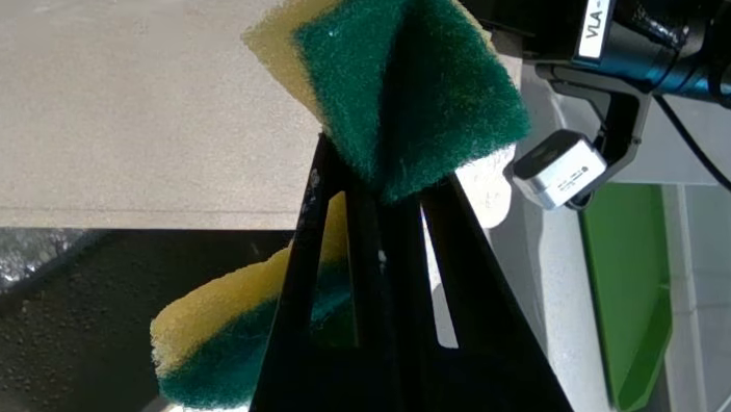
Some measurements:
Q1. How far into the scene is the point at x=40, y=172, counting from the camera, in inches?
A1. Approx. 10.8 inches.

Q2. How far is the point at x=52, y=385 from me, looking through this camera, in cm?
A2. Approx. 40.0 centimeters.

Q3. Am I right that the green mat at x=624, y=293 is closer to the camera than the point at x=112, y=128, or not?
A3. No.

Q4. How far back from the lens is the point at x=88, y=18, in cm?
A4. Approx. 27.0 centimeters.

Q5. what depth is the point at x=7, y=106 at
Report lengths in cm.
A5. Approx. 26.4 centimeters.

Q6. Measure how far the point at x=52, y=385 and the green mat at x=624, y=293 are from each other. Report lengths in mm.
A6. Approx. 786 millimeters.

